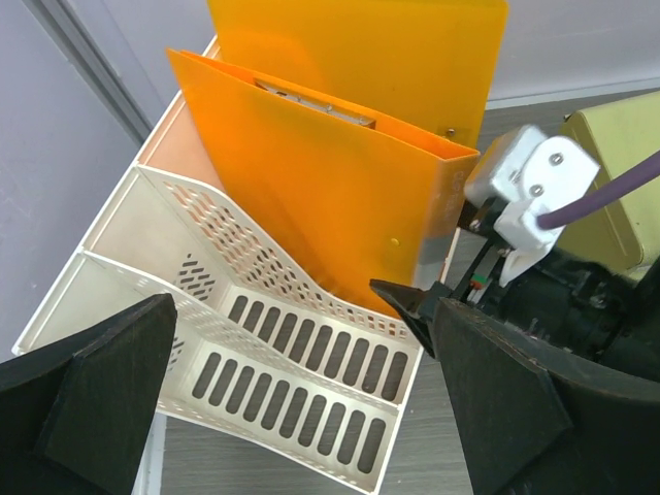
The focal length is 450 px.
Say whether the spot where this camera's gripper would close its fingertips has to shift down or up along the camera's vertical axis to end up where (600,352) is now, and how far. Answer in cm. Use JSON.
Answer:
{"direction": "down", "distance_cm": 3.8}

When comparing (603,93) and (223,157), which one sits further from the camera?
(603,93)

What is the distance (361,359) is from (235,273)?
0.18m

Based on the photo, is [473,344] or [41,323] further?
[41,323]

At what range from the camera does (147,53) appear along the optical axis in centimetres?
57.3

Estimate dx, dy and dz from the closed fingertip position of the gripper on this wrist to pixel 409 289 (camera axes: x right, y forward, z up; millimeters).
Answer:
(66, 171, -11)

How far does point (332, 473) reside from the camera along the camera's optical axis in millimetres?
469

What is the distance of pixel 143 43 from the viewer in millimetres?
560

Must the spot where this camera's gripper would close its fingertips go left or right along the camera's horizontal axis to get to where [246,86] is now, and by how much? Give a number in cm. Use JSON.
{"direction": "left", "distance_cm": 4.9}

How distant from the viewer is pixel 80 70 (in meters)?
0.54

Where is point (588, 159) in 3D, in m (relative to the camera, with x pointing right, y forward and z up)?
(0.119, 0.211, 0.041)

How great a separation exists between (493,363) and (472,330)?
0.01 metres

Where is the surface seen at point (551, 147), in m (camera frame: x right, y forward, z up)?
(0.101, 0.208, 0.046)

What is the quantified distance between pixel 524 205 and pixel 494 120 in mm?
515

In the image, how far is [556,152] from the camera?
20.9cm

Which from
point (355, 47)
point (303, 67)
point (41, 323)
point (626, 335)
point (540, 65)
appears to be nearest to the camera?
point (626, 335)

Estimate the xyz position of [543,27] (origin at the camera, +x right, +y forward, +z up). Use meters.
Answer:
(0.276, 0.585, 0.285)

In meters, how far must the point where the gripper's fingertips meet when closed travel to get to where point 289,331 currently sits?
0.42

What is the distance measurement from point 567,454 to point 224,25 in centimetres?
40.9

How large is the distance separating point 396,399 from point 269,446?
5.91 inches

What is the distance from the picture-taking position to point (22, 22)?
450mm

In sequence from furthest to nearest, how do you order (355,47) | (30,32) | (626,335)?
(30,32) → (355,47) → (626,335)

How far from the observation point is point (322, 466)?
484 millimetres

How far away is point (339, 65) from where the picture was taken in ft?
1.27

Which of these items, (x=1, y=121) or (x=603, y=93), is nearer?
(x=1, y=121)

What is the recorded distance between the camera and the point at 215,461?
503mm

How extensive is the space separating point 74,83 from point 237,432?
0.46 m
